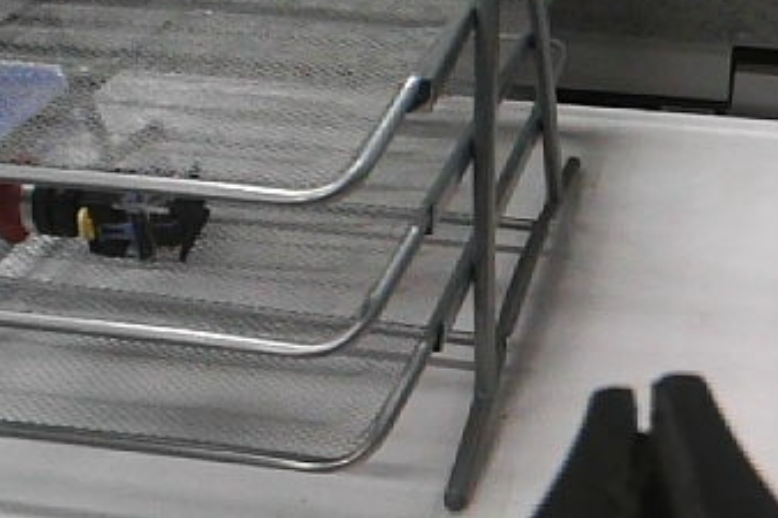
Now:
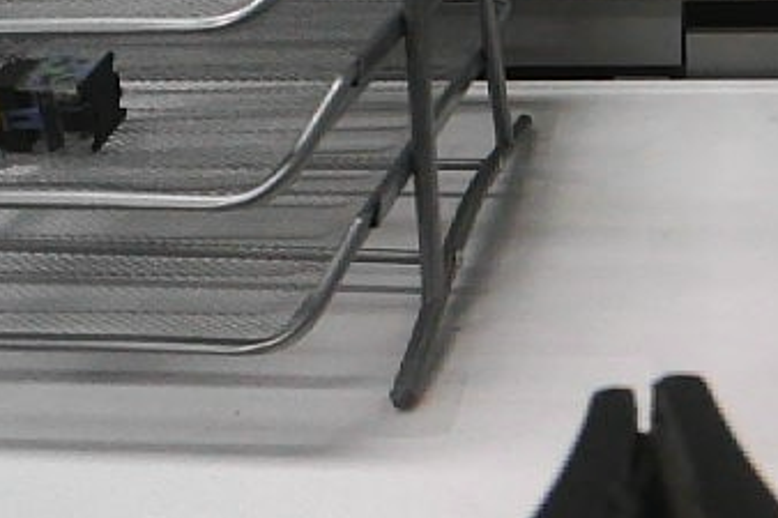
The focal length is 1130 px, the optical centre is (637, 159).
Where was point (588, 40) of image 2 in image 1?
[638, 72]
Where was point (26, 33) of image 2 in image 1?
[129, 192]
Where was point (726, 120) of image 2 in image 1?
[767, 175]
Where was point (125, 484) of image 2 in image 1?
out of view
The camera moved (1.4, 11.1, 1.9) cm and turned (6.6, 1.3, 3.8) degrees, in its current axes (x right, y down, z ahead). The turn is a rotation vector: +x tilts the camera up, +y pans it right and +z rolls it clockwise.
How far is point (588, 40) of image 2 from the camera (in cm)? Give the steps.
Same point in image 1: (638, 72)
Lens distortion: small
Without the rotation = (638, 72) rotated by (-6.6, -1.3, -3.8) degrees = (611, 203)
Shift in y = 203 - 40 = 163 px
Pixels from centre = 203 - 159 = 44 px
Depth = (focal length · move down - pixels from centre · move ahead) / shift = (1130 · 11.1 - 44 · 1.9) / 163 = (12543 - 83.6) / 163 = 12459.4 / 163 = 76.4 cm
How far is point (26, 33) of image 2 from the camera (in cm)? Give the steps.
Same point in image 1: (129, 192)
Lens distortion: small
Without the rotation = (129, 192) rotated by (-6.6, -1.3, -3.8) degrees = (99, 360)
Shift in y = 360 - 33 = 327 px
Pixels from centre = 360 - 159 = 201 px
Depth = (focal length · move down - pixels from centre · move ahead) / shift = (1130 · 11.1 - 201 · 1.9) / 327 = (12543 - 381.9) / 327 = 12161.1 / 327 = 37.2 cm
